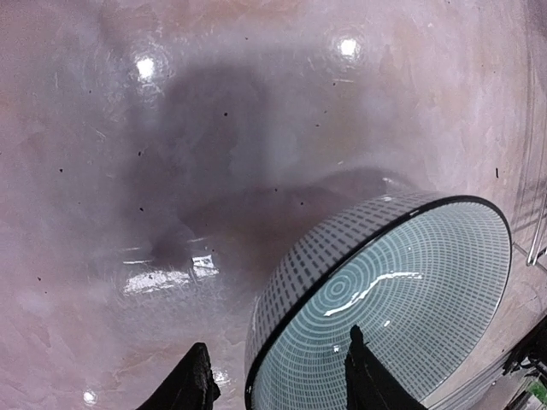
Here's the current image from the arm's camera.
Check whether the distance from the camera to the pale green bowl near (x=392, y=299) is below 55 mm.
No
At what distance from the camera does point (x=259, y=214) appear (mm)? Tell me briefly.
Somewhere near 118 mm.
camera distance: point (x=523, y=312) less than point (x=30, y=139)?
No
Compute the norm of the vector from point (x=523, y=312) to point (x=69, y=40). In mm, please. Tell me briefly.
Around 483 mm, point to point.
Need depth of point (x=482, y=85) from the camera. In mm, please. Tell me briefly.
Maybe 133 mm.
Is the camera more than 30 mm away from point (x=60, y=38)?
Yes
